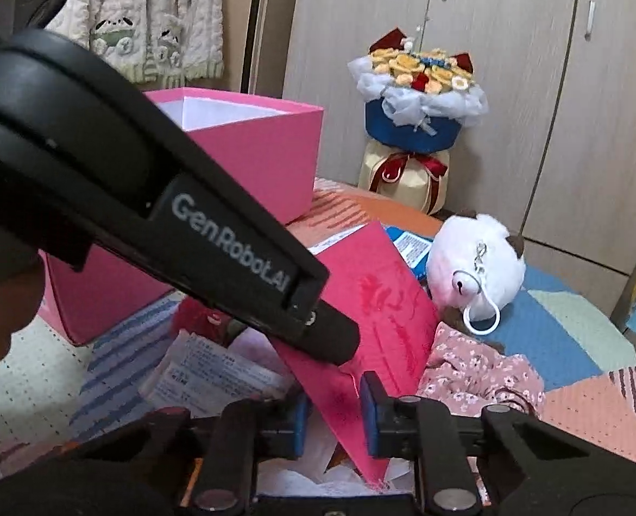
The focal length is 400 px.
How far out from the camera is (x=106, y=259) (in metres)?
0.214

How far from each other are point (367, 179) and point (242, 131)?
0.594 m

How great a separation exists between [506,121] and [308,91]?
20.49 inches

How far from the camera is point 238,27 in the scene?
1128mm

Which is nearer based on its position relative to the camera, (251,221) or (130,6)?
(251,221)

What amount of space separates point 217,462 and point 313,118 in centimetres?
34.6

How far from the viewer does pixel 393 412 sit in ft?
0.321

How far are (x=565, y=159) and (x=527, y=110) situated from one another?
15.0 cm

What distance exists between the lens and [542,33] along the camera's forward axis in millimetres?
744

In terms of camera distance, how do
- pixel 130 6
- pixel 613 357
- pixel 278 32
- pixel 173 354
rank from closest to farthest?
pixel 173 354, pixel 613 357, pixel 130 6, pixel 278 32

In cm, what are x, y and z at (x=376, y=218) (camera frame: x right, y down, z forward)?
(6.8, -4.7, 47.1)

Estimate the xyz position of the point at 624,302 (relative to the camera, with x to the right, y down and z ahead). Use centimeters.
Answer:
(83.3, 10.3, 86.8)

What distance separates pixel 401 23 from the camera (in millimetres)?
873

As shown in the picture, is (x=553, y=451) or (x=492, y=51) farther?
(x=492, y=51)

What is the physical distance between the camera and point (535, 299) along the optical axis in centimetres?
35.5

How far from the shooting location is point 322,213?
0.447 m

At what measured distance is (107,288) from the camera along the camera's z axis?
0.222 meters

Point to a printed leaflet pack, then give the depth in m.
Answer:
(215,375), 0.171 m
